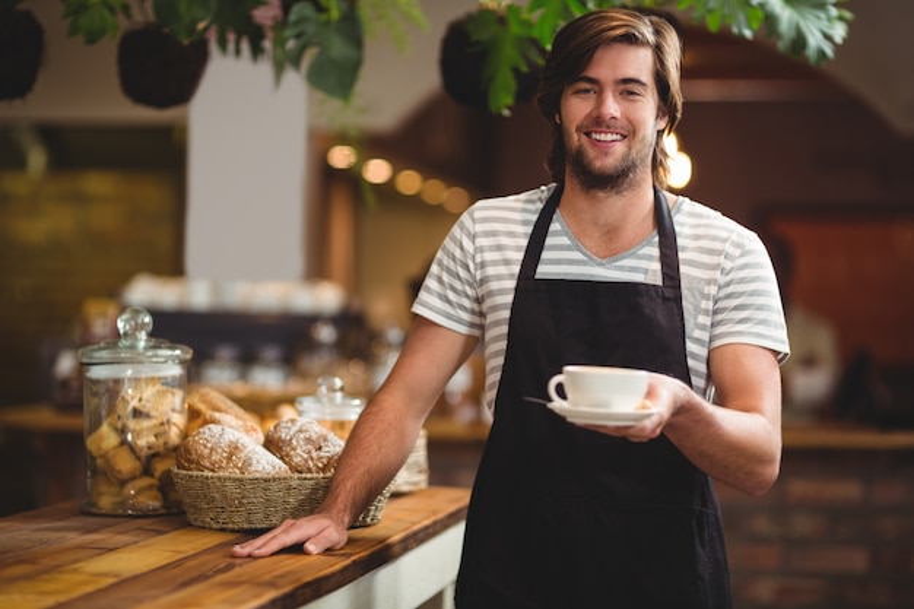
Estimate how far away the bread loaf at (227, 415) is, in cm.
245.3
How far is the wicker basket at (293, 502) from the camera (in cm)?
215.2
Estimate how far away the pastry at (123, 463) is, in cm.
233.8
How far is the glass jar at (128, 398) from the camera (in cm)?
235.2
